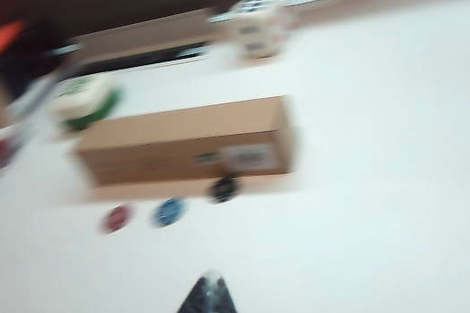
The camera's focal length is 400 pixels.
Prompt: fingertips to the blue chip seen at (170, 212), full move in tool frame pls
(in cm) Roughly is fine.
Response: left by 9, down by 26, forward by 29

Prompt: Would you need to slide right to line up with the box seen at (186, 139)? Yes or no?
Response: no

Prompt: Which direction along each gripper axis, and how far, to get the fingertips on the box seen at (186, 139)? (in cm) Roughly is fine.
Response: left by 7, down by 18, forward by 33

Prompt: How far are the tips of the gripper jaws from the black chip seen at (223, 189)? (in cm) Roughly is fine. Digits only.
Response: 39

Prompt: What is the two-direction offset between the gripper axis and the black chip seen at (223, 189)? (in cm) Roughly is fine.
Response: left by 3, down by 24

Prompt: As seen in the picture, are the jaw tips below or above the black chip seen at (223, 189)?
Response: below

